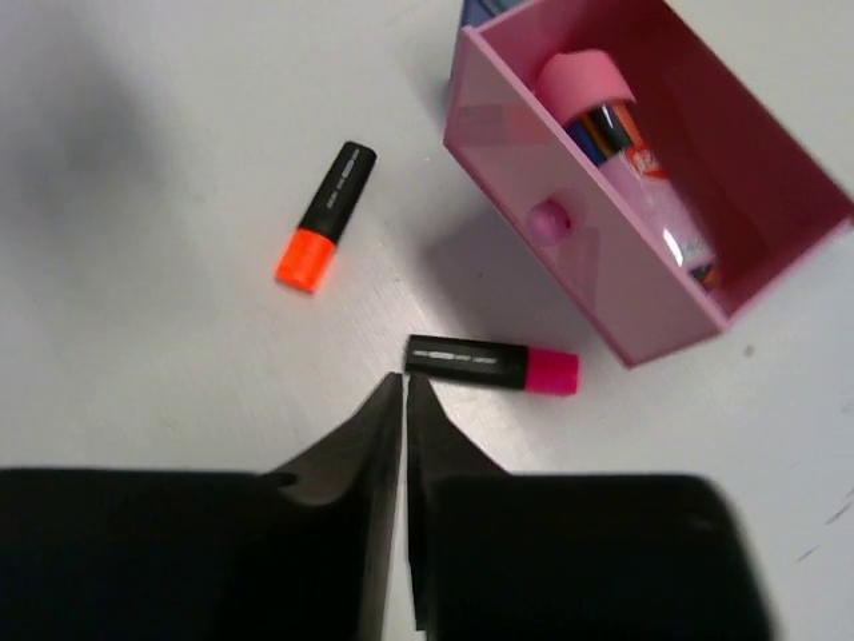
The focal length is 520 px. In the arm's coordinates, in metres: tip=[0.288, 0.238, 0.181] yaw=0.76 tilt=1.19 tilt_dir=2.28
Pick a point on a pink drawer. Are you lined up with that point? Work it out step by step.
Pink drawer: at (769, 206)
Spot straight below the gripper: (383, 440)
Error right in the picture ≈ 0.160 m
Error up in the picture ≈ 0.090 m
Picture right, in the arm's axes = (cos(yaw), sin(yaw)) = (cos(0.76), sin(0.76)) = (0.725, 0.689)
Picture up, in the arm's axes = (-sin(yaw), cos(yaw)) = (-0.689, 0.725)
Move = error right × picture right + error up × picture up = 0.160 × (0.725, 0.689) + 0.090 × (-0.689, 0.725) = (0.054, 0.175) m
New position = tip + move = (0.288, 0.238) + (0.054, 0.175) = (0.342, 0.413) m
Distance to move = √(0.054² + 0.175²) = 0.183 m
Lined up (within 0.02 m)? 0.183 ≥ 0.02, so no
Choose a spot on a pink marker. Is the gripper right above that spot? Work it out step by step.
Pink marker: at (455, 359)
Spot straight below the gripper: (383, 440)
Error right in the picture ≈ 0.041 m
Error up in the picture ≈ 0.046 m
Picture right, in the arm's axes = (cos(yaw), sin(yaw)) = (cos(0.76), sin(0.76)) = (0.725, 0.689)
Picture up, in the arm's axes = (-sin(yaw), cos(yaw)) = (-0.689, 0.725)
Move = error right × picture right + error up × picture up = 0.041 × (0.725, 0.689) + 0.046 × (-0.689, 0.725) = (-0.002, 0.062) m
New position = tip + move = (0.288, 0.238) + (-0.002, 0.062) = (0.286, 0.300) m
Distance to move = √((-0.002)² + 0.062²) = 0.062 m
Lined up (within 0.02 m)? 0.062 ≥ 0.02, so no
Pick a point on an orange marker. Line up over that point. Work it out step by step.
Orange marker: at (303, 263)
Spot straight below the gripper: (383, 440)
Error right in the picture ≈ -0.052 m
Error up in the picture ≈ 0.102 m
Picture right, in the arm's axes = (cos(yaw), sin(yaw)) = (cos(0.76), sin(0.76)) = (0.725, 0.689)
Picture up, in the arm's axes = (-sin(yaw), cos(yaw)) = (-0.689, 0.725)
Move = error right × picture right + error up × picture up = -0.052 × (0.725, 0.689) + 0.102 × (-0.689, 0.725) = (-0.108, 0.038) m
New position = tip + move = (0.288, 0.238) + (-0.108, 0.038) = (0.180, 0.276) m
Distance to move = √((-0.108)² + 0.038²) = 0.114 m
Lined up already (within 0.02 m)? 0.114 ≥ 0.02, so no
